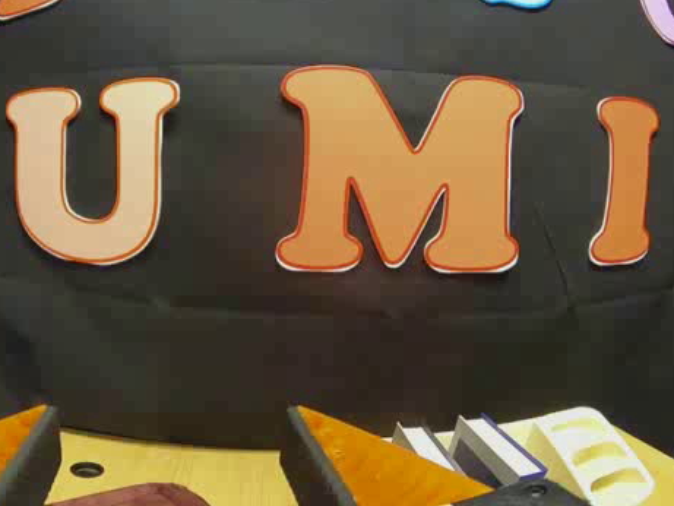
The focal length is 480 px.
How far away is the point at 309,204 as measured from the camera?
0.642 metres

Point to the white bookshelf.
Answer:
(594,461)

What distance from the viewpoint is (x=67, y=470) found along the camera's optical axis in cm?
61.4

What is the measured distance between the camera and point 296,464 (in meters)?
0.138

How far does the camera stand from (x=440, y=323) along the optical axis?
2.369 ft

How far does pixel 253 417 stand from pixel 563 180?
66.2 centimetres

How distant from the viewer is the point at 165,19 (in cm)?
59.0

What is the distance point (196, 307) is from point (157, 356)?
0.122 meters

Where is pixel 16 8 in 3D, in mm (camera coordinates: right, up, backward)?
(-515, 481, -555)

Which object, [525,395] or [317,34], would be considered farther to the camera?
[525,395]

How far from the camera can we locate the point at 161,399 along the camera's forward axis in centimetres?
71.3

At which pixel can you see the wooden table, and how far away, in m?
(198, 468), 0.700 m

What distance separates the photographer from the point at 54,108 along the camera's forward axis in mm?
596

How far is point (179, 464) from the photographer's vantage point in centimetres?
70.3

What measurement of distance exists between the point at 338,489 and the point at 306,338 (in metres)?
0.598

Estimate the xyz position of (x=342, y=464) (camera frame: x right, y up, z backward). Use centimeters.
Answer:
(0.7, -6.6, -11.9)

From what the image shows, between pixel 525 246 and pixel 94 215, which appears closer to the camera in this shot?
pixel 94 215

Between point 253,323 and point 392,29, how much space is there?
0.538 metres
